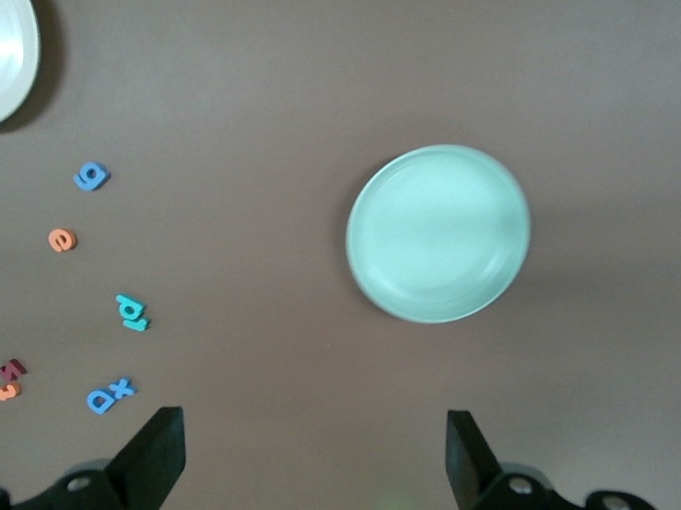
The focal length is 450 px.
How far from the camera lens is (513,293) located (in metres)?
0.53

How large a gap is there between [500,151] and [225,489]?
0.56 metres

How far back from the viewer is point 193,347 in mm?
551

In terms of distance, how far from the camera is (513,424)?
579 millimetres

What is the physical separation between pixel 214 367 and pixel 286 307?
12.4 cm

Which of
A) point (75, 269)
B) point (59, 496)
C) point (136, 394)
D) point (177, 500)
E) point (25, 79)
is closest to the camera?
point (59, 496)

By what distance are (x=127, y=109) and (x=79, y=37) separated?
8.0cm

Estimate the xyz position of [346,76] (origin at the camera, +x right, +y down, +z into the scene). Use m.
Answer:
(0.007, -0.186, 0.465)

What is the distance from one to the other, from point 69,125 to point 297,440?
0.46m

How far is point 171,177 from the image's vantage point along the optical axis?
1.622ft

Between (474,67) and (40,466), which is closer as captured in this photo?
(474,67)

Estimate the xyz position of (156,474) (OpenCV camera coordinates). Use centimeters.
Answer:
(-5.3, 6.3, 12.8)

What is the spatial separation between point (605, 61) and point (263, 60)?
1.169 feet

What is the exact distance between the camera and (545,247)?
1.686ft

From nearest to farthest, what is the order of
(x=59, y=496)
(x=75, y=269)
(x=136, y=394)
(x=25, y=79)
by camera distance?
(x=59, y=496) < (x=25, y=79) < (x=75, y=269) < (x=136, y=394)

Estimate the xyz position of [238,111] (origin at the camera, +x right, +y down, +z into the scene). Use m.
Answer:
(-0.108, -0.152, 0.475)

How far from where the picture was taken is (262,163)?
490 millimetres

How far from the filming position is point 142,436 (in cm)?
12.9

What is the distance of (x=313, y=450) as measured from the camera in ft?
1.94

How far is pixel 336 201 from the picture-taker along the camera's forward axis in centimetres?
50.1

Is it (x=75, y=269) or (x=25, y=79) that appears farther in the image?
(x=75, y=269)

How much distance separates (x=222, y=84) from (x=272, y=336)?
0.955ft
